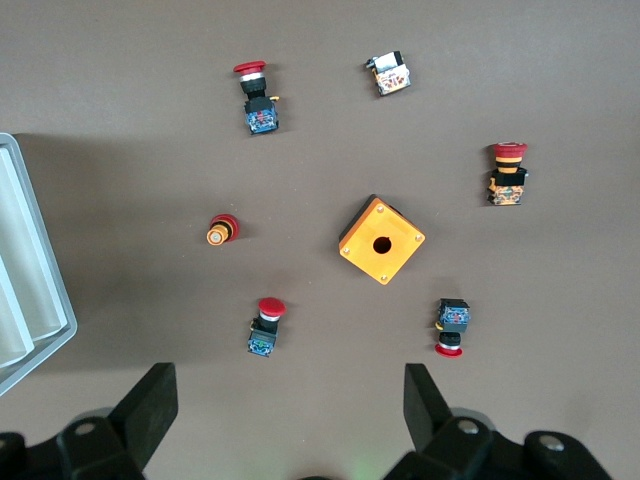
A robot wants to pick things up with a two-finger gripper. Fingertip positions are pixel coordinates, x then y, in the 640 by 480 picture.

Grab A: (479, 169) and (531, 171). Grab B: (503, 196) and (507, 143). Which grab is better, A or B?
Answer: A

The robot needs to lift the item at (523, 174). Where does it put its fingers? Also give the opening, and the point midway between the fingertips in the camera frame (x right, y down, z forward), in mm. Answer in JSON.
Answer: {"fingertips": [[499, 208], [510, 137]], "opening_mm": 89, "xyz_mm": [229, -89, 486]}

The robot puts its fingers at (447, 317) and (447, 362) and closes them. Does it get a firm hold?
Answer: No

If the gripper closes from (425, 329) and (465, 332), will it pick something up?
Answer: Yes

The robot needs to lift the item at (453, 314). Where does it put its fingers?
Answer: [[425, 306], [471, 331]]

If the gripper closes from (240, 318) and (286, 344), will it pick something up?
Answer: Yes

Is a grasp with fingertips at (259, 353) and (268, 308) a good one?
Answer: No

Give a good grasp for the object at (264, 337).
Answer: [[246, 317], [286, 328]]

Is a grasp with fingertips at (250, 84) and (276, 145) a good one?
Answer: No

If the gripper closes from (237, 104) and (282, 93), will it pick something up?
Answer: Yes

